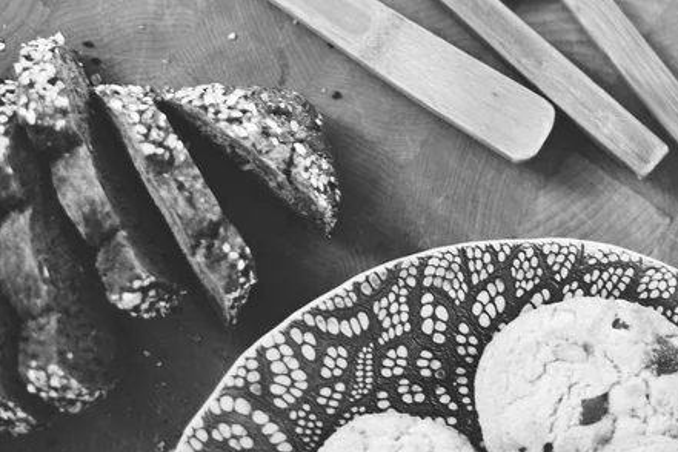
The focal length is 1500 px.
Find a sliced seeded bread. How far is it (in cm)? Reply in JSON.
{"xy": [93, 182], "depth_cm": 55.8}
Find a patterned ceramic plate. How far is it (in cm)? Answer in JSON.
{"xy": [445, 346], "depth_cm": 56.6}
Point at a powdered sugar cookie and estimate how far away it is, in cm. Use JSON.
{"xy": [395, 451], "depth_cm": 54.6}
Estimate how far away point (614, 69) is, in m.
0.609
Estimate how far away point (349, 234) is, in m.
0.604
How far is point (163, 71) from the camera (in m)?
0.613
